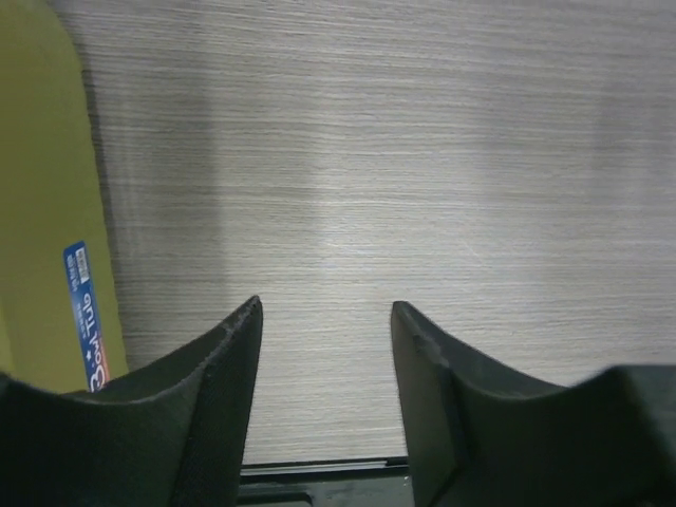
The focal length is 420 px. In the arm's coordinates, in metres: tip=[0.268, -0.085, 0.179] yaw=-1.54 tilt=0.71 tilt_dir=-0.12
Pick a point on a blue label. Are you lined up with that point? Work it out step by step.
Blue label: pixel (85, 314)
Spot straight below the gripper: (302, 240)
Offset right in the picture: about -0.122 m
Offset up in the picture: about -0.027 m
Picture right, in the arm's axes = (cos(yaw), sin(yaw)) = (cos(-1.54), sin(-1.54)) = (0.031, -1.000)
Picture up, in the arm's axes = (-sin(yaw), cos(yaw)) = (1.000, 0.031)
Move = offset right * picture right + offset up * picture up = -0.122 * (0.031, -1.000) + (-0.027) * (1.000, 0.031) = (-0.031, 0.121) m
Goal = tip + move = (0.268, -0.085) + (-0.031, 0.121) = (0.237, 0.036) m
Length of the move = sqrt((-0.031)^2 + 0.121^2) = 0.125 m
Lined up (within 0.02 m)? 0.125 >= 0.02, so no
